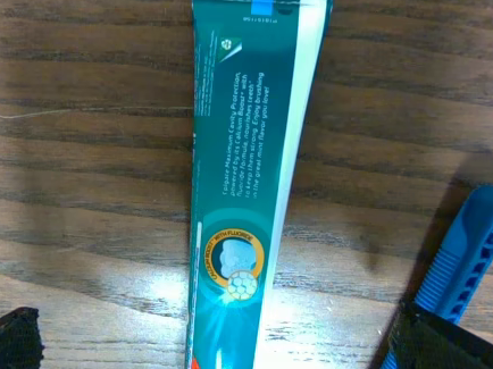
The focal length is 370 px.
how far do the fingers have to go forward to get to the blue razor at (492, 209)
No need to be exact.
approx. 10 mm

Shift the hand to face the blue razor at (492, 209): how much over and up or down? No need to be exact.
72 mm to the right, 29 mm up

